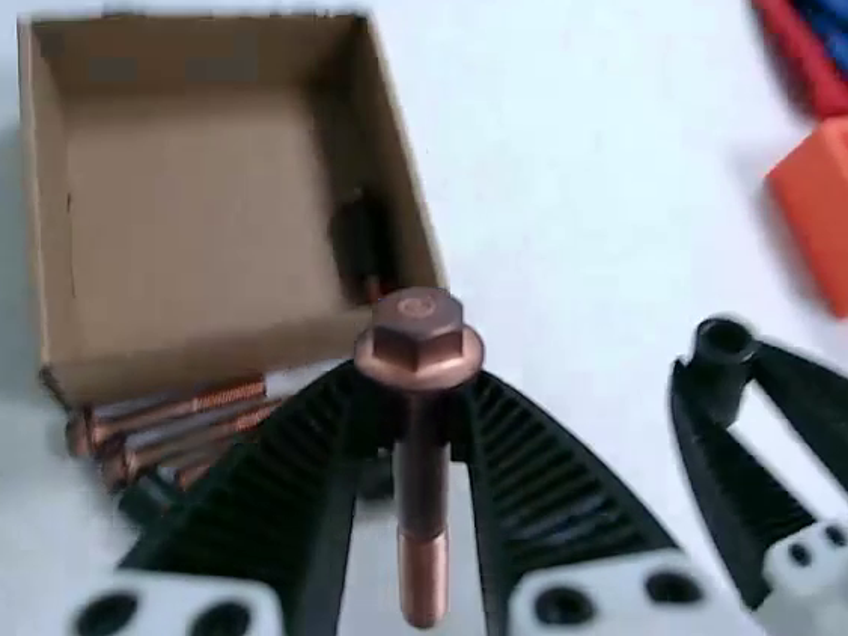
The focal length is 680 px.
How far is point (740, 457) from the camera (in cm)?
19.2
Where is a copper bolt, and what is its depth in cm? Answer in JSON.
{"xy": [86, 431], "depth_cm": 26.2}
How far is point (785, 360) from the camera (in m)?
0.211
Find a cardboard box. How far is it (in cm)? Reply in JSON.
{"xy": [198, 145], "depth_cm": 34.2}
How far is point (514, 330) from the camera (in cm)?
34.1
